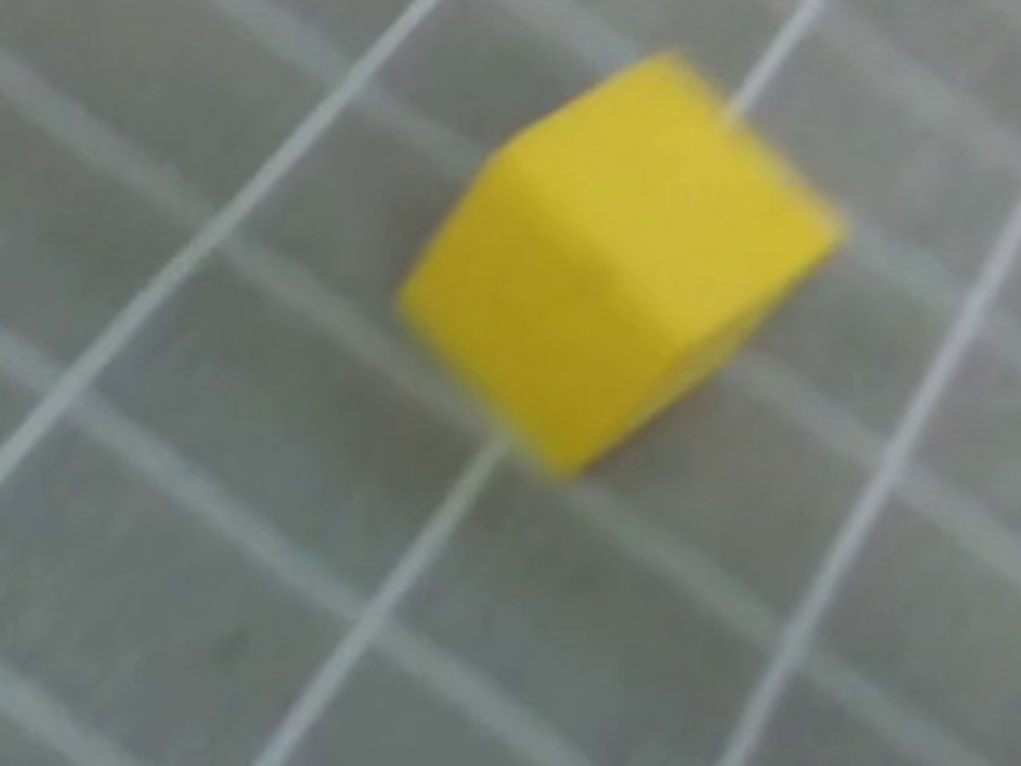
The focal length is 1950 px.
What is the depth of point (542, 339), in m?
0.26
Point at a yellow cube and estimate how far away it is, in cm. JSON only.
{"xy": [610, 255], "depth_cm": 24.2}
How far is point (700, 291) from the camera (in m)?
0.24
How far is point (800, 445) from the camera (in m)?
0.29
